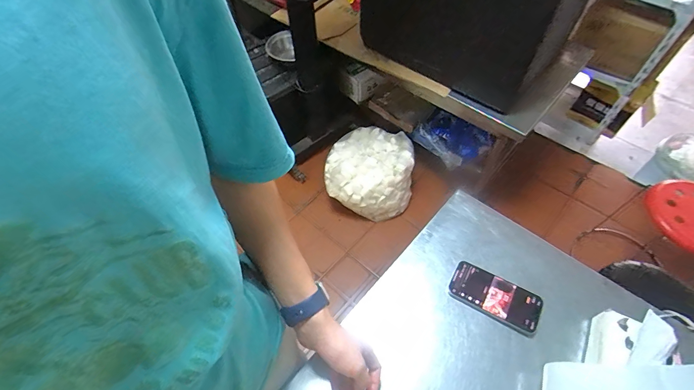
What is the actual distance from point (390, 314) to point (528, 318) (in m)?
0.219

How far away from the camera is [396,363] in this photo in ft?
1.804

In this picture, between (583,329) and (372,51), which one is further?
(372,51)

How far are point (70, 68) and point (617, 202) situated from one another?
195.8 centimetres

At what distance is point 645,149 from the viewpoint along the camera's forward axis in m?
2.198

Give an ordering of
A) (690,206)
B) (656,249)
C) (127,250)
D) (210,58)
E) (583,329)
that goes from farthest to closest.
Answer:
(656,249)
(690,206)
(583,329)
(210,58)
(127,250)

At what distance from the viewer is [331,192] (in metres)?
1.513

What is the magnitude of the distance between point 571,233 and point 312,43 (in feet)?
4.718

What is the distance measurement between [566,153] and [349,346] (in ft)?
6.298

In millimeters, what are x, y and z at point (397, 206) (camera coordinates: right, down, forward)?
(230, 50, 1596)

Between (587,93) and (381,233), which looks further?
(587,93)

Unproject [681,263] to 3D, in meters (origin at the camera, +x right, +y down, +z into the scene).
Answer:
(1.292, 0.265, 1.361)

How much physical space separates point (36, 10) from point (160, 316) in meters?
0.186

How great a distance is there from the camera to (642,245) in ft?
4.850

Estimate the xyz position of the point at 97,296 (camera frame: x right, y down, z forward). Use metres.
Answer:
(-0.140, 0.057, 0.197)

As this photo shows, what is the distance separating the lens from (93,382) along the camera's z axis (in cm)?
22.0

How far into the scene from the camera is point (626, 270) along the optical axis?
1.023 metres

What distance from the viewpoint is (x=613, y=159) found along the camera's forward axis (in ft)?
7.507

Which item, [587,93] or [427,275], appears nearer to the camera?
[427,275]

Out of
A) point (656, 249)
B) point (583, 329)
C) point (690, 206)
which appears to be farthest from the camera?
point (656, 249)

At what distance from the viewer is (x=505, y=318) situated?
22.19 inches

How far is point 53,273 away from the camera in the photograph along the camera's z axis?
0.563 feet

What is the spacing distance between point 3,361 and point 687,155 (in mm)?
2299
